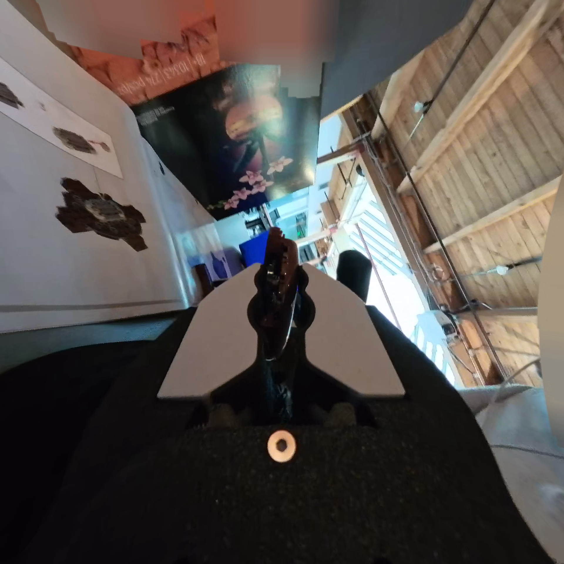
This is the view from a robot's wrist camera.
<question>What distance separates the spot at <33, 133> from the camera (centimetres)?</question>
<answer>11.0 cm</answer>
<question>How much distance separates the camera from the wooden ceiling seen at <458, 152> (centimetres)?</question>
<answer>316.8 cm</answer>
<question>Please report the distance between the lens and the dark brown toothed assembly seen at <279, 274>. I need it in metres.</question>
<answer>0.126 m</answer>
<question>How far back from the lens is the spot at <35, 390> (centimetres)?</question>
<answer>7.1 cm</answer>
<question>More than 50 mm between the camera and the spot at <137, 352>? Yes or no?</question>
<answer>yes</answer>
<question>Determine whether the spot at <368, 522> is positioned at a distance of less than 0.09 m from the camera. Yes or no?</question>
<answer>yes</answer>
